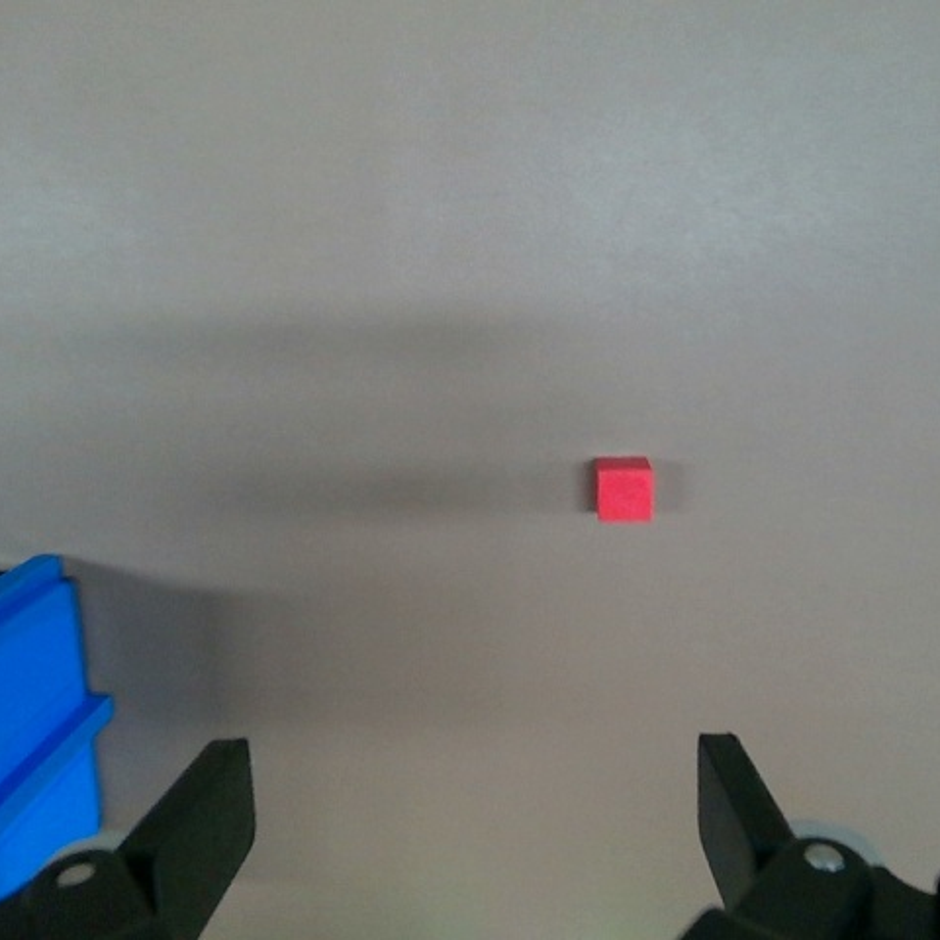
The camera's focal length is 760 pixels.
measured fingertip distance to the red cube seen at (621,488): 34 cm.
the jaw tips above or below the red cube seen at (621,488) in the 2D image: Below.
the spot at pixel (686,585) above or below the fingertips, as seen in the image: Above.
